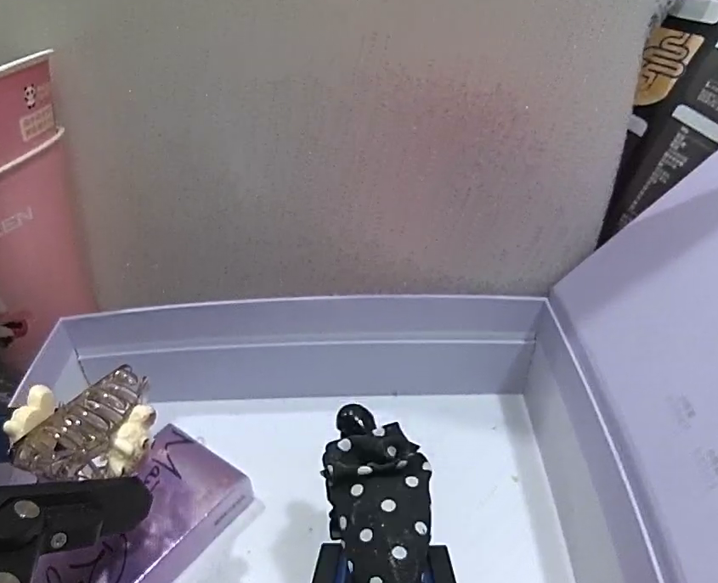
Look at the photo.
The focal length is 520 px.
Which is nearest the camera out of the spot at pixel x=391, y=327 and the spot at pixel x=652, y=556?

spot at pixel x=652, y=556

How far is the spot at pixel x=189, y=479 from where the picture was taken, in inches?

7.3

From this vantage point, how far off is the spot at pixel x=31, y=265, in inches?

8.5

Give me the range from the camera to the spot at pixel x=626, y=86. (Unit: inches)

6.4

What is the depth value of the spot at pixel x=660, y=316, in inches?

6.2

What distance separates the spot at pixel x=652, y=556 from the spot at pixel x=391, y=327, in inches?

5.6

